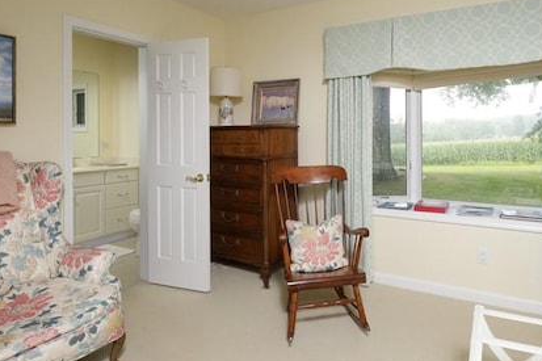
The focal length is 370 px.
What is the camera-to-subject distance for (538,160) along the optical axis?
2639 millimetres

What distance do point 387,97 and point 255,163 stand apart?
1.37 meters

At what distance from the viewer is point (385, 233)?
314 centimetres

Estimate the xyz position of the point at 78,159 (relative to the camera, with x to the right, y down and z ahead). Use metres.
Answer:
(-2.39, -0.30, 5.10)

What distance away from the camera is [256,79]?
382cm

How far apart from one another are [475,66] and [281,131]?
67.4 inches

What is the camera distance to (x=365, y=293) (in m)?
3.01

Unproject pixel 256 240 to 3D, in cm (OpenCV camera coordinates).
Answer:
(-10, 52, 338)

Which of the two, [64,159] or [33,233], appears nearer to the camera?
[33,233]

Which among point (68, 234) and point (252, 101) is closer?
point (68, 234)

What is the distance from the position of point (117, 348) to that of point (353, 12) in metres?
2.98

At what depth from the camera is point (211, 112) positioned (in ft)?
13.4

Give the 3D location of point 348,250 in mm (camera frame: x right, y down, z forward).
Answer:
(640, 552, 2948)

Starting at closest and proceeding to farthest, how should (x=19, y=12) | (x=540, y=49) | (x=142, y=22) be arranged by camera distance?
(x=540, y=49) → (x=19, y=12) → (x=142, y=22)

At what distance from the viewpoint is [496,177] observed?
9.43 feet

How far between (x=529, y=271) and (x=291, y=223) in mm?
1789

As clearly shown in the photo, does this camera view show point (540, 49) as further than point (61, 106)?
No

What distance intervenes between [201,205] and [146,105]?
1.05m

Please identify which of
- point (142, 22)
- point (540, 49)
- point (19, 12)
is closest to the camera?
point (540, 49)

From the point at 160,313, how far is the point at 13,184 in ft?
4.20

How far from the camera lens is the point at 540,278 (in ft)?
8.03

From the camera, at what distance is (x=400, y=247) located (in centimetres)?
307

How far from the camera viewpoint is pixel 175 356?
7.77ft
